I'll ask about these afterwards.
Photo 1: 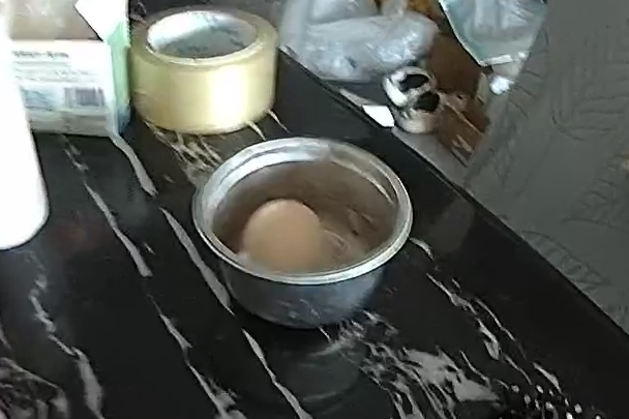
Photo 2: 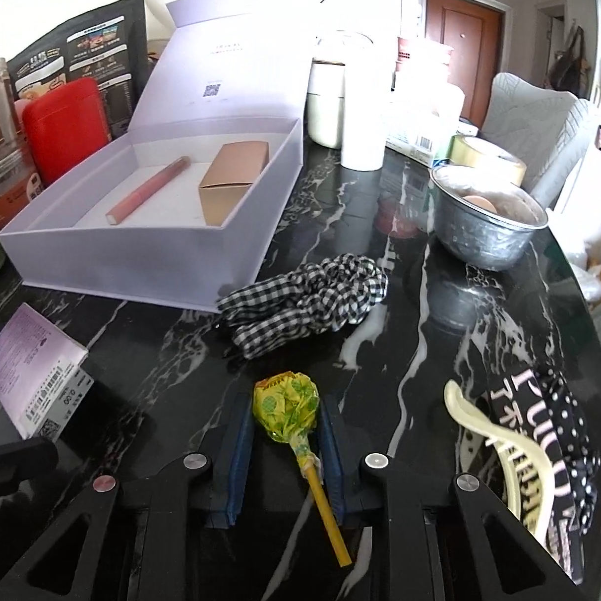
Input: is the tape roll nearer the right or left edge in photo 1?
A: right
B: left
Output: B
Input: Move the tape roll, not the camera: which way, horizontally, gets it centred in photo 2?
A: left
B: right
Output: A
